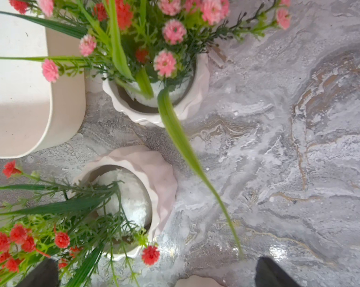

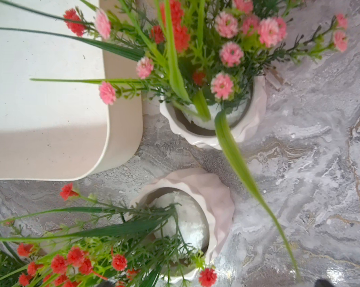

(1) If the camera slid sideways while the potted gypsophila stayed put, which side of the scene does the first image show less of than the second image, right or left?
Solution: Left
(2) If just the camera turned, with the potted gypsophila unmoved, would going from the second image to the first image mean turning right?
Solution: Yes
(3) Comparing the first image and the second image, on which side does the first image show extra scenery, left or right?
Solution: Right
